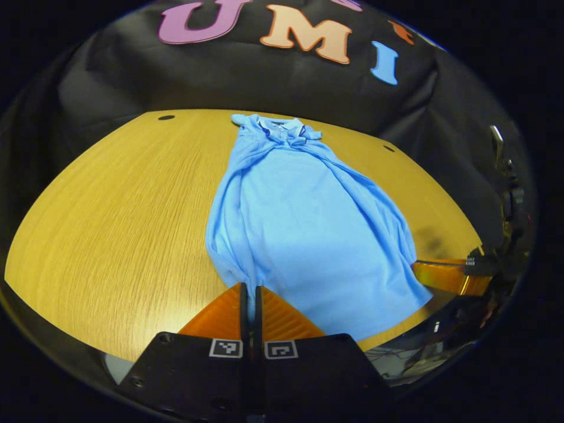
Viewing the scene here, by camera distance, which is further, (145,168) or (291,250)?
(145,168)

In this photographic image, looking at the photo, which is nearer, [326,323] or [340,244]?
[326,323]

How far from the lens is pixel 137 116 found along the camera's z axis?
0.447m

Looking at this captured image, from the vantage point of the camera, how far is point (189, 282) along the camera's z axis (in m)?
0.131

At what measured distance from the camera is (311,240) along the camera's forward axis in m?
0.195

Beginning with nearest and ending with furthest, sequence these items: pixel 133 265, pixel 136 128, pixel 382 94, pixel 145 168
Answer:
pixel 133 265 < pixel 145 168 < pixel 136 128 < pixel 382 94

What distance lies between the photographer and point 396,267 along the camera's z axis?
0.184 metres

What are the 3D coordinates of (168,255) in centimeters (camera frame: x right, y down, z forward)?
(-10.1, 4.5, 14.1)

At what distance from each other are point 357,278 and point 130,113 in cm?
82.6

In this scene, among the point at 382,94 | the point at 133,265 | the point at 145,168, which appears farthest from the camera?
the point at 382,94

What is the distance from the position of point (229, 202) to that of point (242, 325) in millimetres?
153

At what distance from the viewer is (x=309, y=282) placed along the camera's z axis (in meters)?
0.160

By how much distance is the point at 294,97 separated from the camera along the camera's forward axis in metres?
0.547

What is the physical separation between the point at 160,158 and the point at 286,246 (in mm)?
253

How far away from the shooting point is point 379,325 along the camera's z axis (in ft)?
0.431

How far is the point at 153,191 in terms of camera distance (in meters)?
0.191

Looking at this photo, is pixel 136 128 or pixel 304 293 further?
pixel 136 128

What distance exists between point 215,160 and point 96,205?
7.76 inches

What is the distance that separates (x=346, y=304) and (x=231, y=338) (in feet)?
0.384

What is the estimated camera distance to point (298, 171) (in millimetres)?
295

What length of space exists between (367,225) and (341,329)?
0.155m

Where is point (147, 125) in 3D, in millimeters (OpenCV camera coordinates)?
(-350, -272, 358)

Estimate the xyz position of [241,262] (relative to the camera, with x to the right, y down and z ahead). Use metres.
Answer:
(-0.035, 0.051, 0.157)
